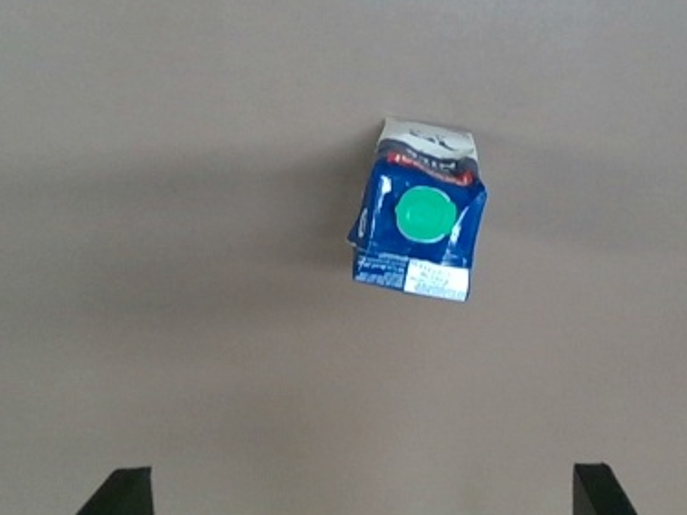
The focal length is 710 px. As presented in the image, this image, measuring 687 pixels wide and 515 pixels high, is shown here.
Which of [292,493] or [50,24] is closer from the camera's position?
[50,24]

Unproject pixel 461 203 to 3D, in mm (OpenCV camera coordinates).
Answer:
(69, -32, 411)

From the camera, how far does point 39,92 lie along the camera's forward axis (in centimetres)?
60.9

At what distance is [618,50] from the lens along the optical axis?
0.560m

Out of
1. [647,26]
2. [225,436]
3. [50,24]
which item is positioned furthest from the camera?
[225,436]

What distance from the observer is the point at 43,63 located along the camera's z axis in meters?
0.602

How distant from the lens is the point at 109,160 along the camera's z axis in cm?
62.2

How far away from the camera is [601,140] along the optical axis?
0.582m

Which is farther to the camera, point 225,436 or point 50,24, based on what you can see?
point 225,436

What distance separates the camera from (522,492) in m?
0.683

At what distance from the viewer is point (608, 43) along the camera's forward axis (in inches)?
21.98

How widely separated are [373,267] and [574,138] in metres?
0.260

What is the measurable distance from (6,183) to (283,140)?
243 mm

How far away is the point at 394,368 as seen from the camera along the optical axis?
0.656m

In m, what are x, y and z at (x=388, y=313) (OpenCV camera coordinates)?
(0.041, 0.050, 0.641)

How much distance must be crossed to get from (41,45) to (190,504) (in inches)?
17.32

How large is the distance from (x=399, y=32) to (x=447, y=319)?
0.253m
